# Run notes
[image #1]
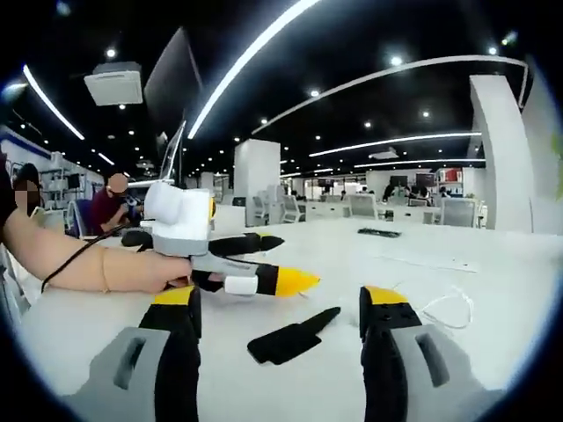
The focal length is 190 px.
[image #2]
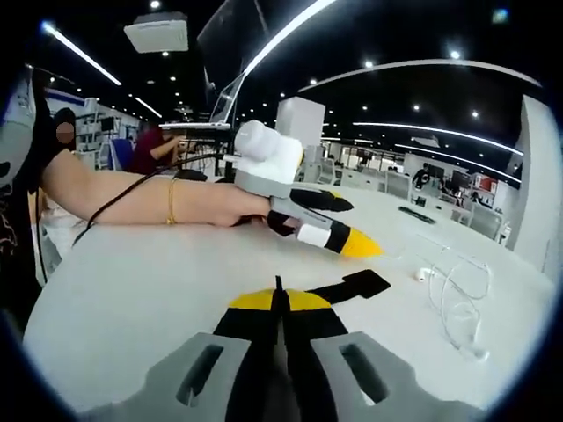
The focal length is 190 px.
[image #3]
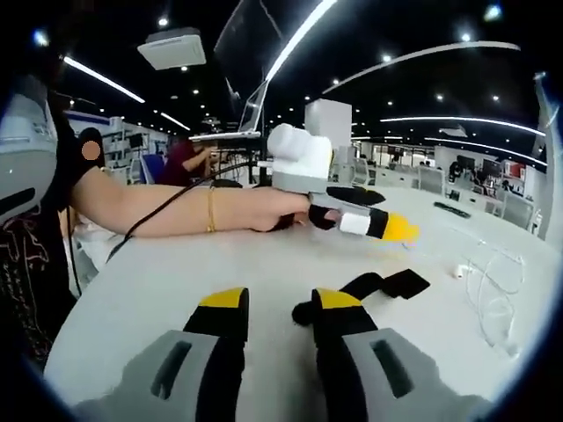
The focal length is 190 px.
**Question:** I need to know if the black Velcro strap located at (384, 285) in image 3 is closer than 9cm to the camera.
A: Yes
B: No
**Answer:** B

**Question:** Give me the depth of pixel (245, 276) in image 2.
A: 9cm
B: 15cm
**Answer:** B

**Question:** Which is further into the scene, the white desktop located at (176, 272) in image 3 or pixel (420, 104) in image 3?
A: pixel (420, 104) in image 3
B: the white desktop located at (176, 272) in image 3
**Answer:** A

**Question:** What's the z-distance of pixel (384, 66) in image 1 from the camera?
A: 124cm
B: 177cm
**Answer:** B

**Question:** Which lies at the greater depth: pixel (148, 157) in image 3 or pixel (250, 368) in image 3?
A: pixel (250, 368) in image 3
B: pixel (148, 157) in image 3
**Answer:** B

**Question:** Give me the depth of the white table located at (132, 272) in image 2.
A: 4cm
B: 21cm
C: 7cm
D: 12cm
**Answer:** D

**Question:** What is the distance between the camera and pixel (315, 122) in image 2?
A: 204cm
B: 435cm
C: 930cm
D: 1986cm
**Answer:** B

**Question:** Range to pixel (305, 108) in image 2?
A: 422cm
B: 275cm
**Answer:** A

